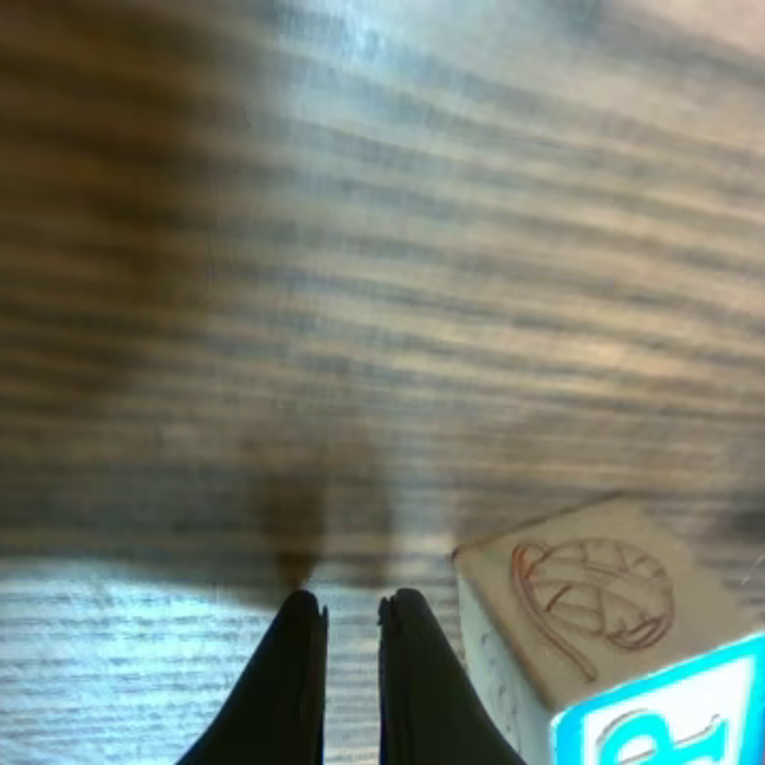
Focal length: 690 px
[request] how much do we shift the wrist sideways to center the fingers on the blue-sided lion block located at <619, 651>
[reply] 1.3 in to the right.
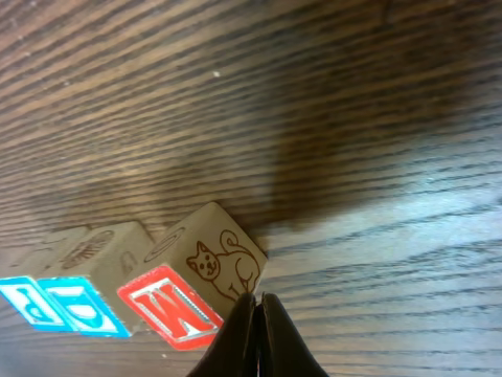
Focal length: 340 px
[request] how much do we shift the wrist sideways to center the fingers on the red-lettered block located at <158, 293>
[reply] 1.1 in to the left.
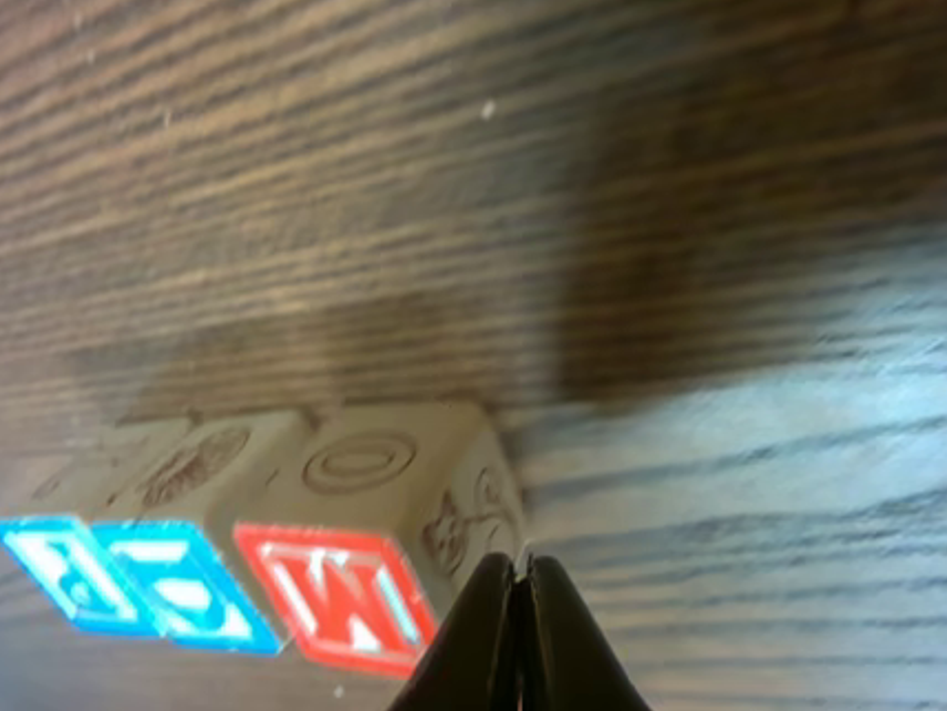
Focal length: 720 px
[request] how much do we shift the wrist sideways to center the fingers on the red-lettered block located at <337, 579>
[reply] 1.0 in to the left.
